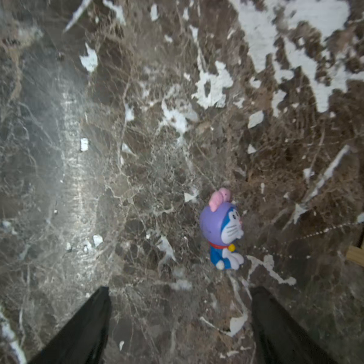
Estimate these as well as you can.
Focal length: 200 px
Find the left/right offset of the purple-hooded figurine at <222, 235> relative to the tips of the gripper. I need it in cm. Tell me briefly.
Approximately 2.7 centimetres right.
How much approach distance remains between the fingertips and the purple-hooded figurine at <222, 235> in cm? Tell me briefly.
4.1 centimetres along the approach axis.
